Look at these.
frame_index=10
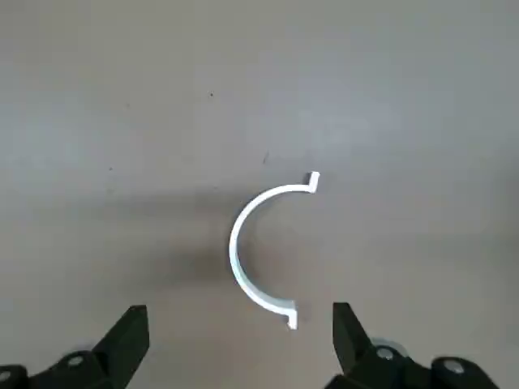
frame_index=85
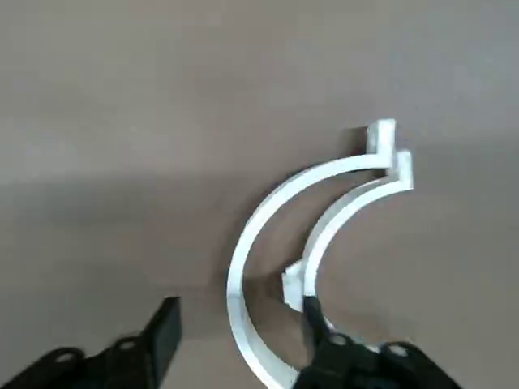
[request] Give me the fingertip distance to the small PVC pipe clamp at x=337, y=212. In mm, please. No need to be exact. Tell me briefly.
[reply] Roughly 69mm.
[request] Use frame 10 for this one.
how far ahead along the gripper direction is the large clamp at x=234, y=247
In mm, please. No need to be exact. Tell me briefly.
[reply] About 221mm.
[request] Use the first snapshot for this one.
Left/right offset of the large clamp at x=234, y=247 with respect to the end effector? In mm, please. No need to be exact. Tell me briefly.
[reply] Estimate: 24mm to the left.
